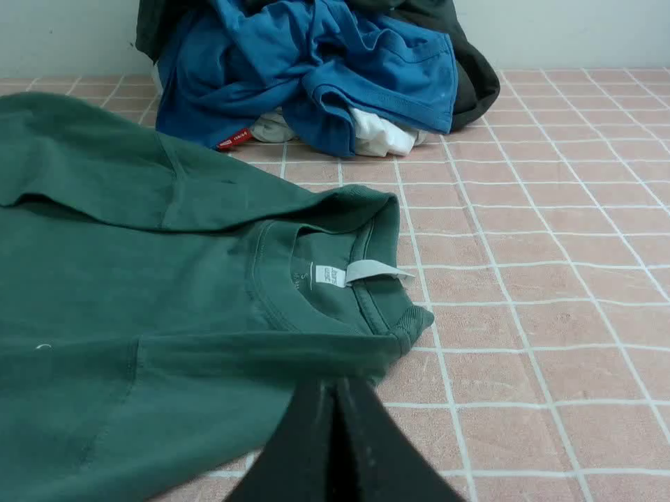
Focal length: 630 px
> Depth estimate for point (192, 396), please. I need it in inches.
Around 12.1 in.
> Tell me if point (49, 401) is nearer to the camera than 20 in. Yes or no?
Yes.
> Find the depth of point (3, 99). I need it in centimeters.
Around 59.5 cm.
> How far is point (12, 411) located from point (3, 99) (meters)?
Around 0.403 m.
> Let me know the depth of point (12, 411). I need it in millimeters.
Around 298 mm.
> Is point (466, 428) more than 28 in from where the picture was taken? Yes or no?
No.
